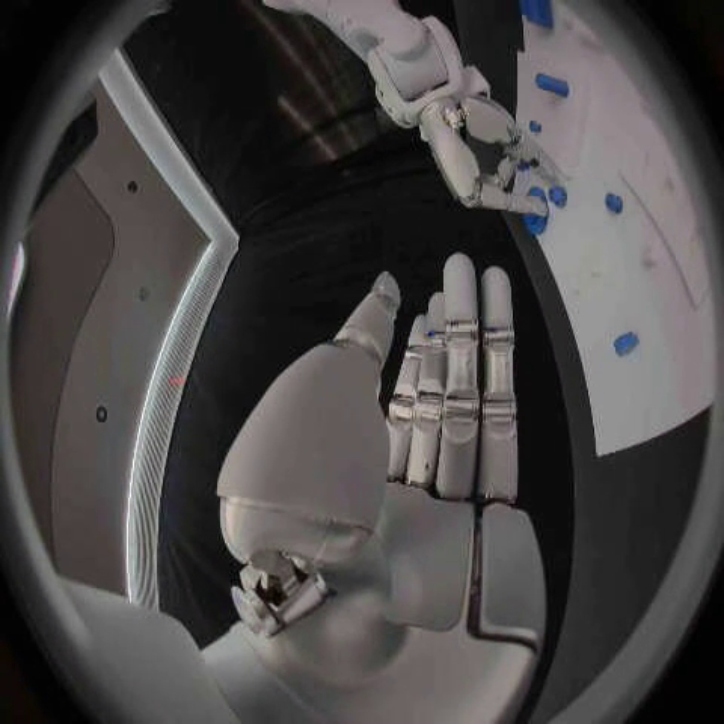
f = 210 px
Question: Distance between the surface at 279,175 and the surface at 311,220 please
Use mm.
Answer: around 378 mm

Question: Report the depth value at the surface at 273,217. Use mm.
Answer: around 1373 mm

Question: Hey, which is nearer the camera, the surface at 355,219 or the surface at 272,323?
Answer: the surface at 272,323

